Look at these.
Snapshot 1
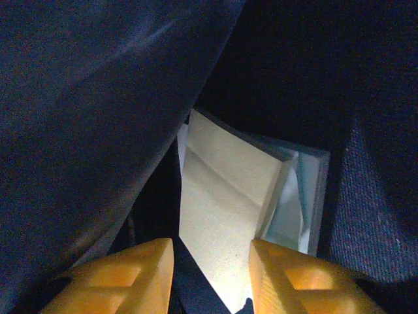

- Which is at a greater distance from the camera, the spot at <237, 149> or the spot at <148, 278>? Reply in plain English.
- The spot at <237, 149> lies farther out.
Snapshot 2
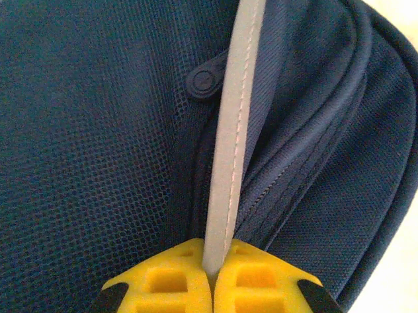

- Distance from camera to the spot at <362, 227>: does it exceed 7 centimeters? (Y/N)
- Y
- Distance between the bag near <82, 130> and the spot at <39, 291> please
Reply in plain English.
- Straight line: 6.6 centimeters.
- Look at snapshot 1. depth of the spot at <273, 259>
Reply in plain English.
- It's roughly 7.4 centimeters from the lens.
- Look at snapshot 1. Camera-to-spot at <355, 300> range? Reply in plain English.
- Roughly 5.5 centimeters.
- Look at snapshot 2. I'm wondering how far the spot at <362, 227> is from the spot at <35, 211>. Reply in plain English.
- Just about 13.8 centimeters.
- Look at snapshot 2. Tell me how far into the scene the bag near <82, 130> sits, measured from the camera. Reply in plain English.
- 11.8 centimeters from the camera.
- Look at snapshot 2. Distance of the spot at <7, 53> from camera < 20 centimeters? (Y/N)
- Y
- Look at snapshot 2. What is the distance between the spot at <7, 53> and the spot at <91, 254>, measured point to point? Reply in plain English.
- Just about 11.4 centimeters.
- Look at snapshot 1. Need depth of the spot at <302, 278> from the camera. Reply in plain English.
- Roughly 7.2 centimeters.
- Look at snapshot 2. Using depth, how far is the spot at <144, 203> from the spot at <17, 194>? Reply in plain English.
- That's roughly 5.2 centimeters.
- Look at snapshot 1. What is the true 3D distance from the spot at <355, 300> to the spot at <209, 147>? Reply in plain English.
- approx 7.9 centimeters
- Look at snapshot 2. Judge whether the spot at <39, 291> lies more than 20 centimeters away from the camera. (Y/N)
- N
